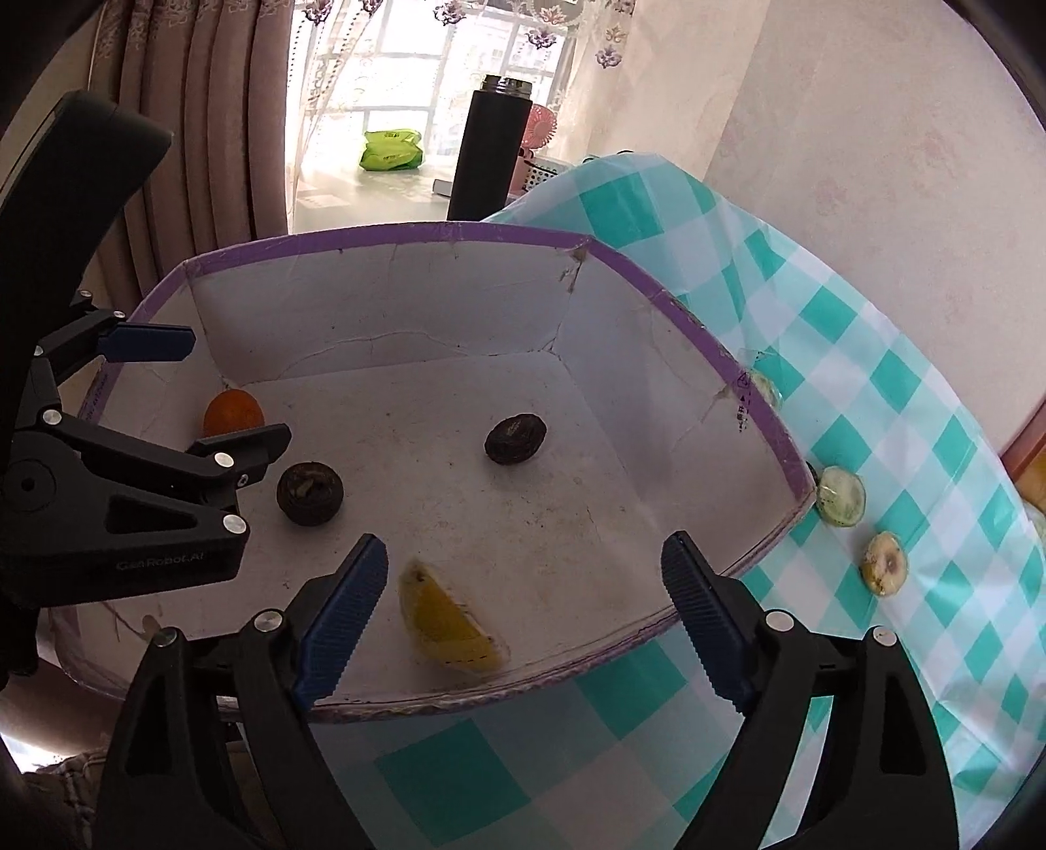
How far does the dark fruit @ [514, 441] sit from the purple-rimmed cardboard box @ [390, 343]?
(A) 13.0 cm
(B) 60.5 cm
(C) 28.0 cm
A
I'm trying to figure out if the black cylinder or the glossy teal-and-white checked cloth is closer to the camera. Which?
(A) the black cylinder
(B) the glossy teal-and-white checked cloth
B
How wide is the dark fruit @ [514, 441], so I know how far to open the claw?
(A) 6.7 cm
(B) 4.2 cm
B
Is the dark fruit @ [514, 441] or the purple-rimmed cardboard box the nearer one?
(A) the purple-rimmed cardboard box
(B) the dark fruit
B
